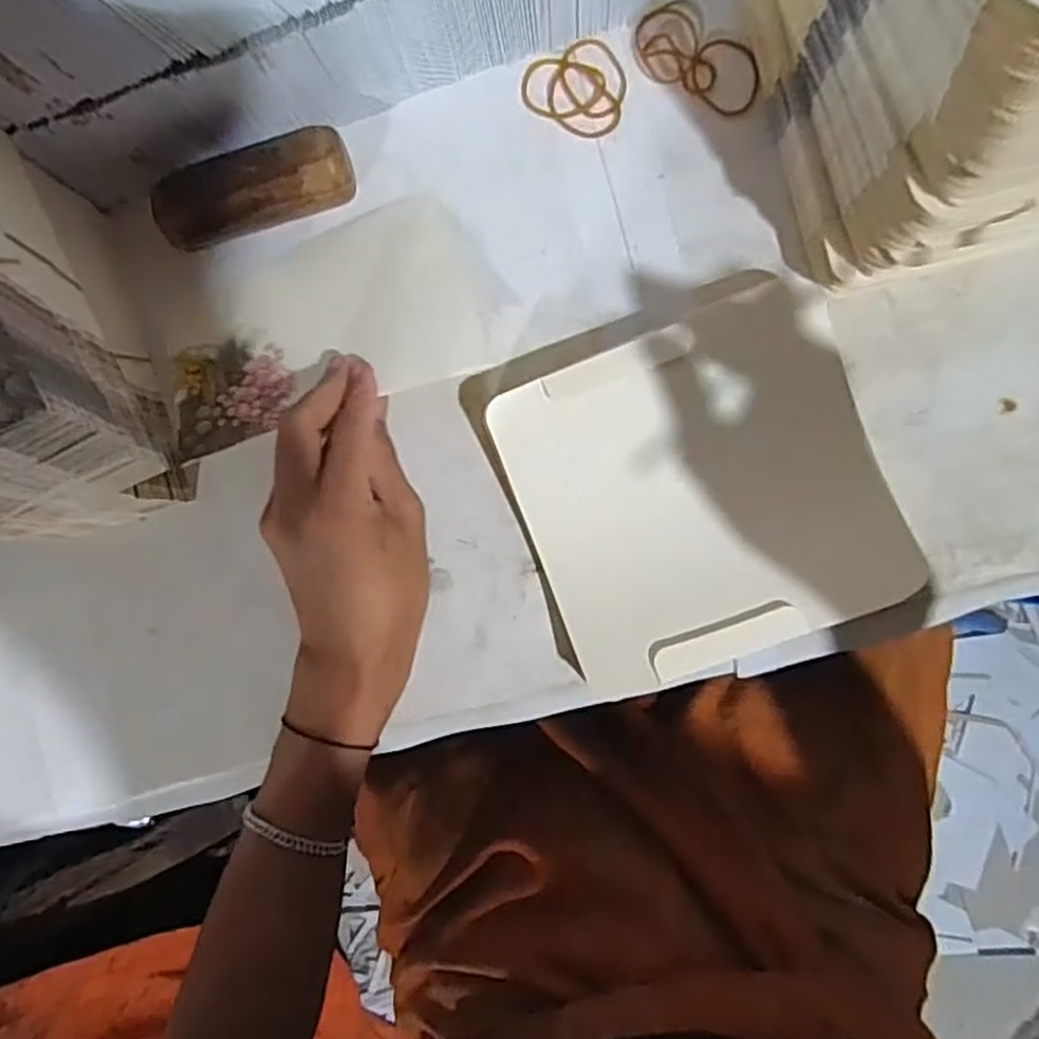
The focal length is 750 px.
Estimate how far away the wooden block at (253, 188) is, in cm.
38.5
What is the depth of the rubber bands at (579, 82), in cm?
38.7
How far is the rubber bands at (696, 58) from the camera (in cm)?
38.1
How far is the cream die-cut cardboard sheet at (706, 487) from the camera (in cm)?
37.1
